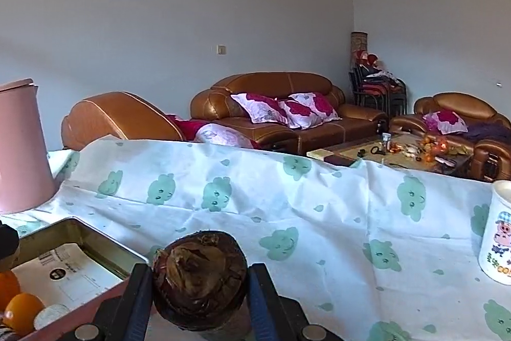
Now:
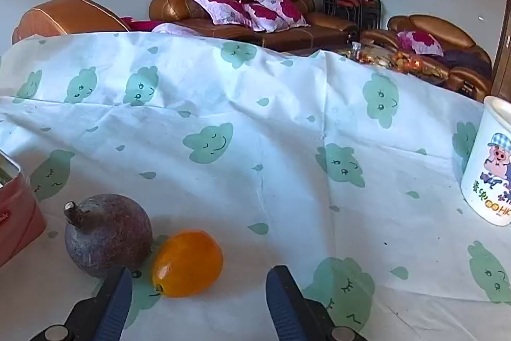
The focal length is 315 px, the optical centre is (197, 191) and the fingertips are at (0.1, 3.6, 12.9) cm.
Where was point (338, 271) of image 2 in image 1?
[385, 330]
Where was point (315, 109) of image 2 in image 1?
[360, 212]
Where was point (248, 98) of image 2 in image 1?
[307, 205]
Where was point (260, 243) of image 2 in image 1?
[328, 316]
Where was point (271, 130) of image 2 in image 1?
[327, 232]
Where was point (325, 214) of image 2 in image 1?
[373, 293]
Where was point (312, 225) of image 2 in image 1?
[365, 301]
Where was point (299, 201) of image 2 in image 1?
[354, 285]
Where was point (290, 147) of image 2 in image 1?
[343, 244]
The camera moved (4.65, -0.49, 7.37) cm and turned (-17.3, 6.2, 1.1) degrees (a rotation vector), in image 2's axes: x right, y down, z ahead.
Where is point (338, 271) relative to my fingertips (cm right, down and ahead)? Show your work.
Same point in image 1: (385, 330)
Lens distortion: too large to triangulate
Estimated depth: about 16.5 cm
Right of the camera: about 8.1 cm
Down from the camera: about 4.6 cm
Offset = (right, down, depth) - fingertips = (8.1, 4.6, 16.5) - (0.1, 3.6, 12.9) = (8.0, 1.0, 3.6) cm
Would closing now pinch that exact spot? no
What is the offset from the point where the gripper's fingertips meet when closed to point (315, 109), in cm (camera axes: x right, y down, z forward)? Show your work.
Same point in image 1: (360, 212)
Lens distortion: too large to triangulate
Estimated depth: about 31.4 cm
Right of the camera: about 12.7 cm
Down from the camera: about -8.9 cm
Offset = (right, down, depth) - fingertips = (12.7, -8.9, 31.4) - (0.1, 3.6, 12.9) = (12.6, -12.5, 18.5) cm
Would closing now pinch that exact spot? no
